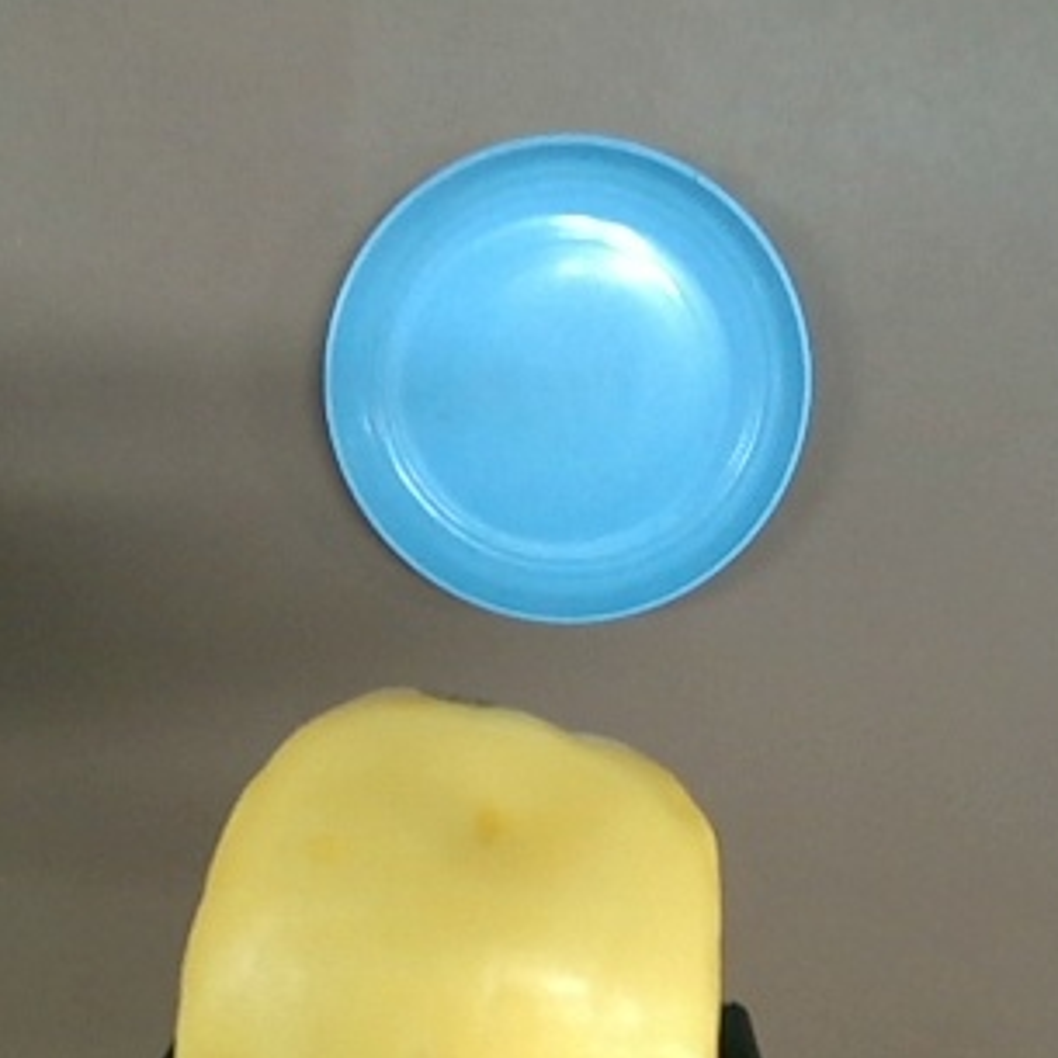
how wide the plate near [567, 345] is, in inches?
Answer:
7.7 inches
